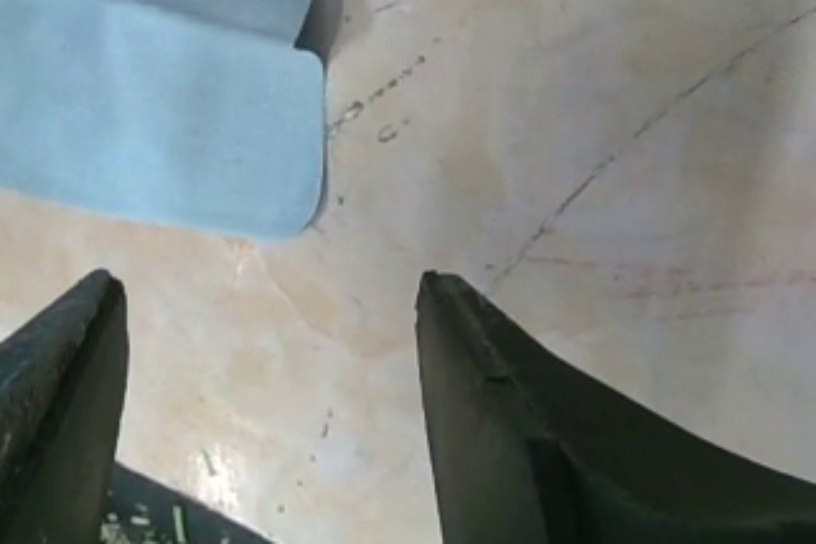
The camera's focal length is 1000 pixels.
[request] Left/right offset of the light blue cloth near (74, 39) with respect to the end effector? Use a full sentence.
[reply] Measured left/right from the fingertips, the light blue cloth sits 44mm to the left.
[request] Along the approach vector, what's the offset from the TCP to the light blue cloth? Use a full sentence.
[reply] Along the gripper's pointing direction, the light blue cloth lies ahead of the fingertips by 74mm.
